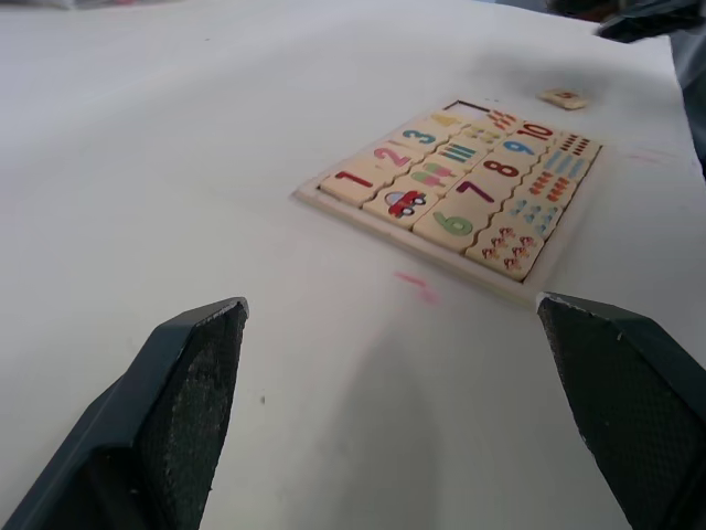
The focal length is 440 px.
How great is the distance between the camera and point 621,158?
0.975 ft

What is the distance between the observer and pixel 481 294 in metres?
0.181

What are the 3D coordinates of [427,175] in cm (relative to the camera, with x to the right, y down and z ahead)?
(4.2, -5.2, 24.8)

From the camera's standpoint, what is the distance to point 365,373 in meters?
0.146

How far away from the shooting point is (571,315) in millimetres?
87

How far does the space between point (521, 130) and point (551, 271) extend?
15.1 cm

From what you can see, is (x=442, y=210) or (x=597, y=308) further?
(x=442, y=210)

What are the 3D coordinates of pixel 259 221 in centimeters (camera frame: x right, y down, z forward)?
(-4.5, -2.1, 20.4)

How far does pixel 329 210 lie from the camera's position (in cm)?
21.5

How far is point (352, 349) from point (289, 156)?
0.466 feet

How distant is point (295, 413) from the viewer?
0.436 ft

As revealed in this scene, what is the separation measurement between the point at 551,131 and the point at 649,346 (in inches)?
11.12

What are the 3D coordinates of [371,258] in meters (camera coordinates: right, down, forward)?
(0.007, -0.003, 0.191)

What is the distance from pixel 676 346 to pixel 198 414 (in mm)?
79

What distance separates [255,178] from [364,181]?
0.192ft

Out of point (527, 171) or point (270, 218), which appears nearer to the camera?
point (270, 218)

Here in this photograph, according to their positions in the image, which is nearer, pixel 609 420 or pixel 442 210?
pixel 609 420

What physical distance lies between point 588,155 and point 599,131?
2.45 inches

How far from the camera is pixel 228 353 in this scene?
8.9 centimetres

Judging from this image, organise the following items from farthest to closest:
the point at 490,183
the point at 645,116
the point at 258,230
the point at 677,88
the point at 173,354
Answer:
the point at 677,88, the point at 645,116, the point at 490,183, the point at 258,230, the point at 173,354

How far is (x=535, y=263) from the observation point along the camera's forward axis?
0.650 feet

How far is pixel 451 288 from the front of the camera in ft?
0.596

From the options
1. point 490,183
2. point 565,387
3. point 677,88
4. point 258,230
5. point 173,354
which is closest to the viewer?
point 173,354
